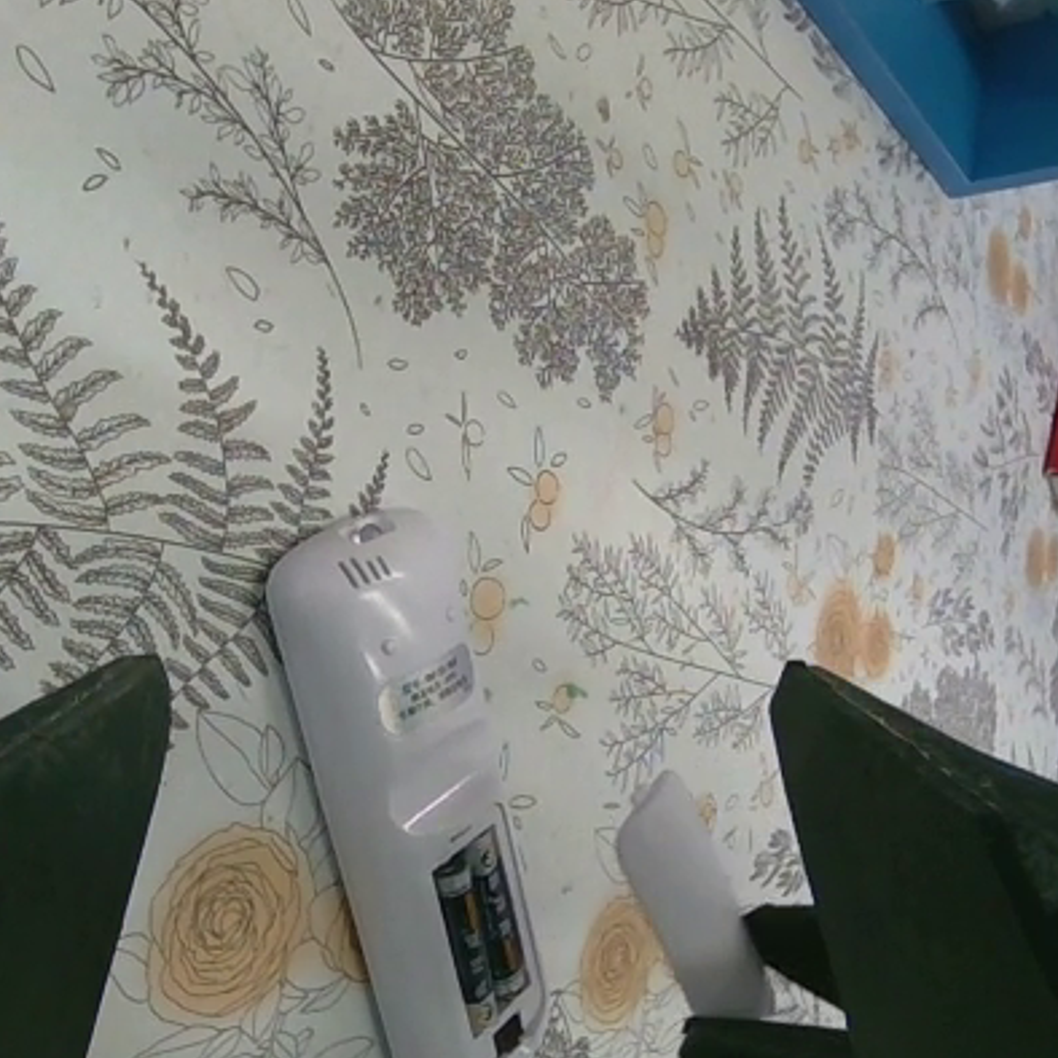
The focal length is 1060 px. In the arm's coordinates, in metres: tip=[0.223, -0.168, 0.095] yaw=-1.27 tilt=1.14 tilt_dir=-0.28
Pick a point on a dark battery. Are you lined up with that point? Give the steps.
Dark battery: at (463, 917)
Where the gripper would land, going straight down: (160, 653)
Offset right in the image ≈ 0.062 m
Offset up in the image ≈ -0.062 m
Image right, in the arm's axes = (cos(yaw), sin(yaw)) = (cos(-1.27), sin(-1.27)) = (0.296, -0.955)
Image up, in the arm's axes = (-sin(yaw), cos(yaw)) = (0.955, 0.296)
Move = offset right × image right + offset up × image up = 0.062 × (0.296, -0.955) + (-0.062) × (0.955, 0.296) = (-0.041, -0.078) m
Goal = tip + move = (0.223, -0.168) + (-0.041, -0.078) = (0.182, -0.246) m
Length of the move = √((-0.041)² + (-0.078)²) = 0.088 m
Lined up (within 0.02 m)? 0.088 ≥ 0.02, so no
